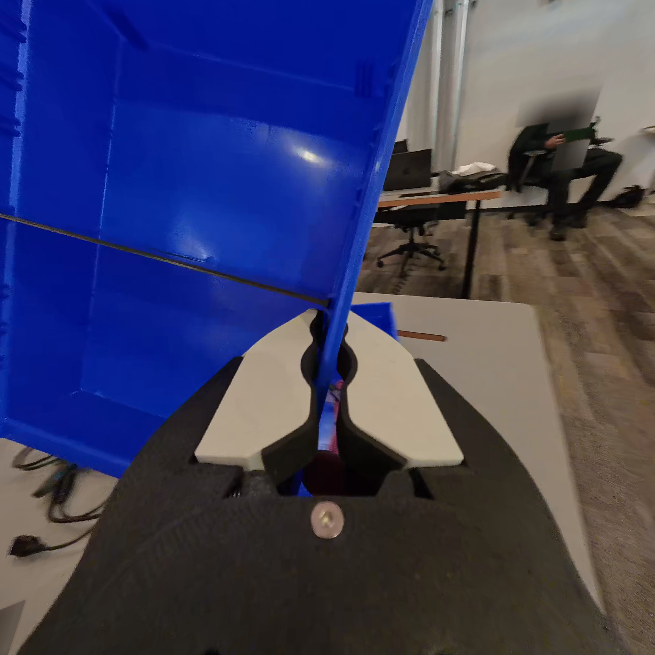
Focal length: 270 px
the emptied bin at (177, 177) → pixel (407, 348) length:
45.1cm
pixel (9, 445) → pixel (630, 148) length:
515.8cm
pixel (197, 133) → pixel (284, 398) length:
20.1cm
